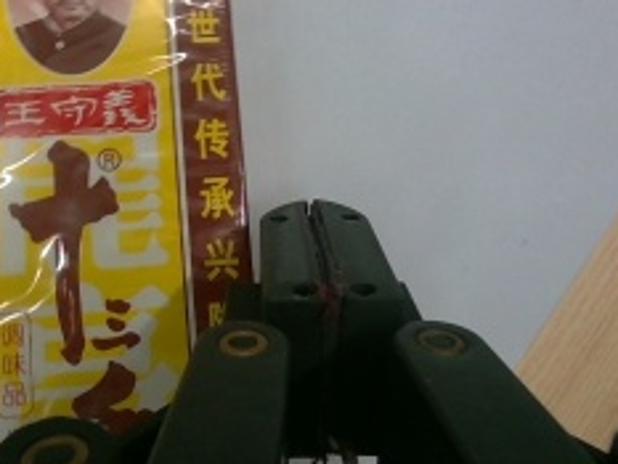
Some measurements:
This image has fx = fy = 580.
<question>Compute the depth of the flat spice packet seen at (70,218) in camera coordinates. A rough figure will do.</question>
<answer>10 centimeters</answer>
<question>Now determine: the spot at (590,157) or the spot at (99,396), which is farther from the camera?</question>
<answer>the spot at (590,157)</answer>
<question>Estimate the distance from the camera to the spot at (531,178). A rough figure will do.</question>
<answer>14 centimeters</answer>
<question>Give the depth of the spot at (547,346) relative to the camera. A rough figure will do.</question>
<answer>14 centimeters</answer>
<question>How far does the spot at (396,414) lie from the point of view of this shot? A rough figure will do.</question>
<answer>7 centimeters</answer>
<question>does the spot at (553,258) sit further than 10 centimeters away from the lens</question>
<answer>yes</answer>
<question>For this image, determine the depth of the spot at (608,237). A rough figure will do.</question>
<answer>15 centimeters</answer>
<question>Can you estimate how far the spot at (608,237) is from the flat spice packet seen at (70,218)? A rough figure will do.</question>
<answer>12 centimeters</answer>
